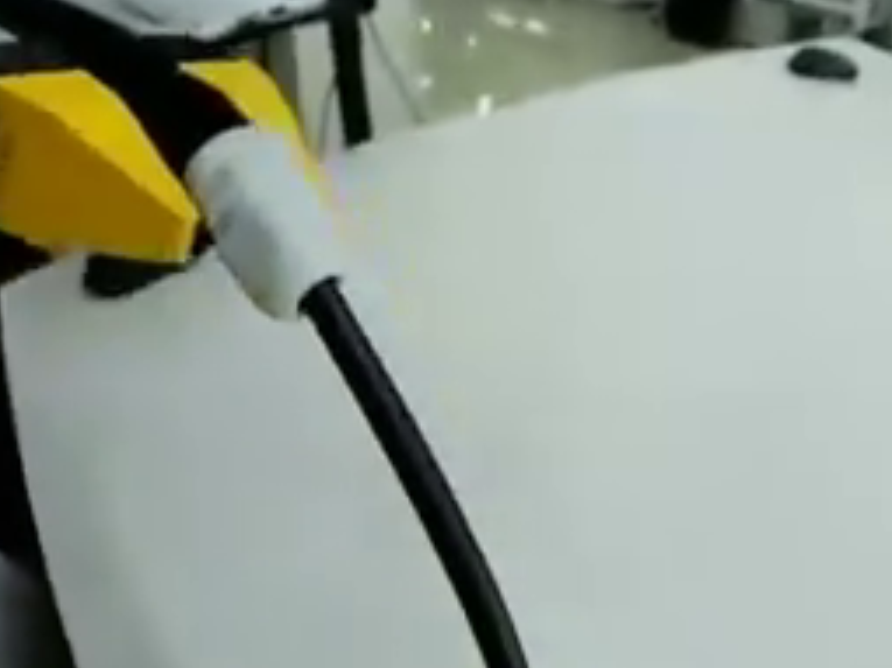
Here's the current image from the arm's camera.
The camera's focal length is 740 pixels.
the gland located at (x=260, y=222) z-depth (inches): 4
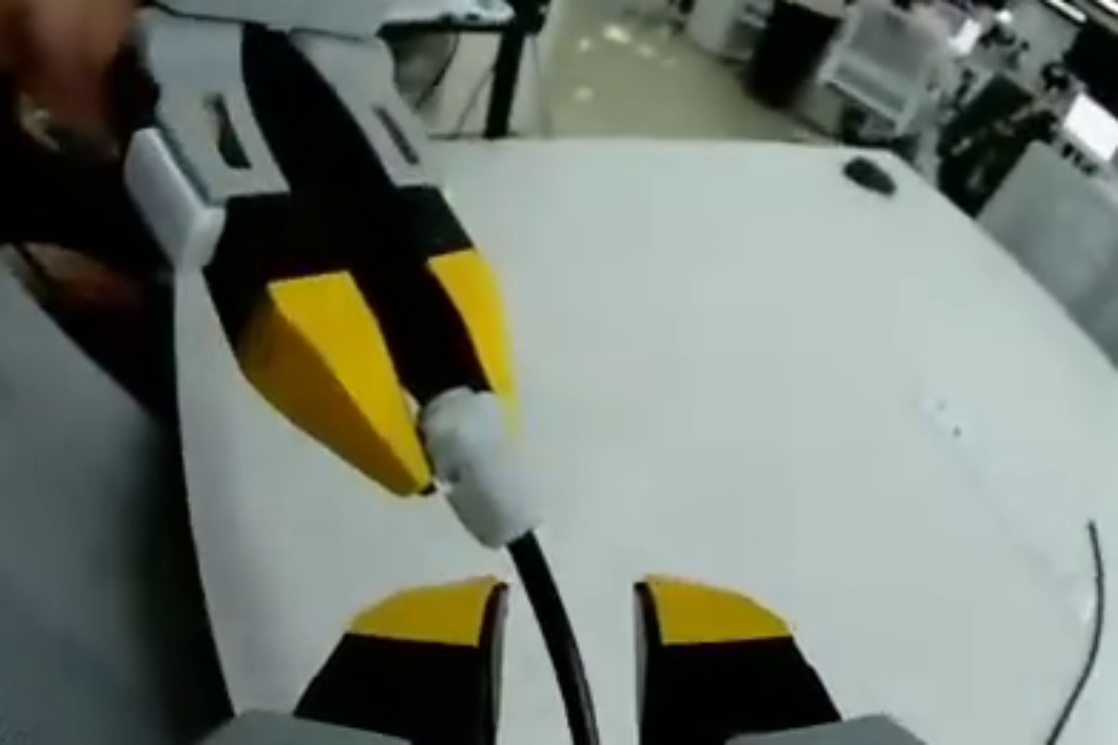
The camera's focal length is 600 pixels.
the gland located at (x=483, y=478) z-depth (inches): 5
